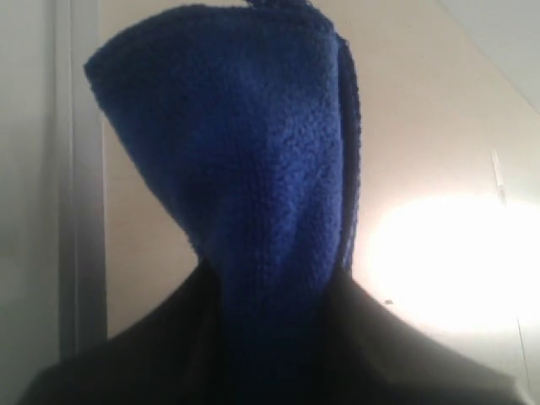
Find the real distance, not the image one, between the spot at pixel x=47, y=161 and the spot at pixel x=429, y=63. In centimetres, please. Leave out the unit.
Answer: 38.8
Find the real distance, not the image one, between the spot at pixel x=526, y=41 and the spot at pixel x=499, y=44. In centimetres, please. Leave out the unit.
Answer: 4.6
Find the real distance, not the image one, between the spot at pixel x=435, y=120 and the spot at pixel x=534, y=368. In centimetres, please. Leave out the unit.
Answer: 30.4
